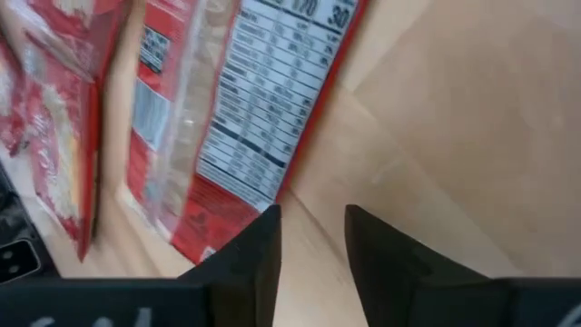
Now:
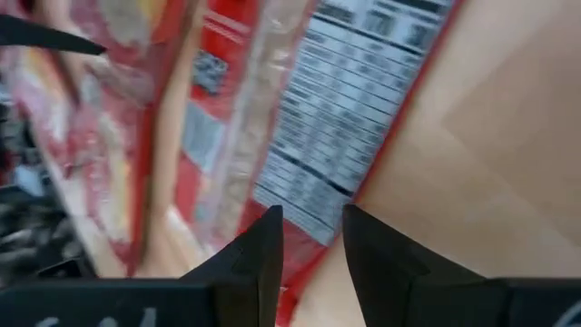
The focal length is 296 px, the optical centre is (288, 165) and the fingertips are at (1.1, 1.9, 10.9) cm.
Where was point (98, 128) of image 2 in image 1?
[43, 101]
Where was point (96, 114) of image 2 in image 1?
[41, 87]
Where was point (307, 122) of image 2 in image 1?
[244, 97]
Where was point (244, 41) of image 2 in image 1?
[185, 17]
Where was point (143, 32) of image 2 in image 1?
[87, 1]
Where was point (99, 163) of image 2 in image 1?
[46, 138]
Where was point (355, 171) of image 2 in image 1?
[287, 143]
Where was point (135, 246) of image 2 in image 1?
[87, 223]
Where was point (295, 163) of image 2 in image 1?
[235, 138]
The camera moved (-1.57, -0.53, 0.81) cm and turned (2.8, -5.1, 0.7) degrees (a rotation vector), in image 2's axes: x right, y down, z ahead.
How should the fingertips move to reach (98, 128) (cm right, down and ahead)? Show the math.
In image 1: (43, 101)
Lens distortion: small, but there's too little parallax to triangulate reliably
Depth ≈ 24.6 cm
Right of the camera ≈ -16.0 cm
Down from the camera ≈ -3.1 cm
Offset = (right, down, depth) - fingertips = (-16.0, -3.1, 24.6) - (1.1, 1.9, 10.9) = (-17.1, -5.0, 13.7) cm
Between the fingers? no
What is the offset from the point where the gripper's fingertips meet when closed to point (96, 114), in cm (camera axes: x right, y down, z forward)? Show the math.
In image 1: (41, 87)
Lens distortion: small
With the camera's turn undone = (41, 87) rotated by (-2.8, 5.1, -0.7) degrees = (84, 109)
Disparity in x = 84 - 96 = -12 px
Pixels from centre = 84 - 288 = -204 px
Depth = (focal length * move right - pixels from centre * move ahead) / disparity = (296 * (-1.57) - (-204) * 0.81) / (-12) = (-464.72 - (-165.24)) / (-12) = -299.48 / (-12) = 25.0 cm
Right of the camera ≈ -16.5 cm
Down from the camera ≈ -4.3 cm
Offset = (right, down, depth) - fingertips = (-16.5, -4.3, 25.0) - (1.1, 1.9, 10.9) = (-17.6, -6.2, 14.1) cm
Between the fingers? no
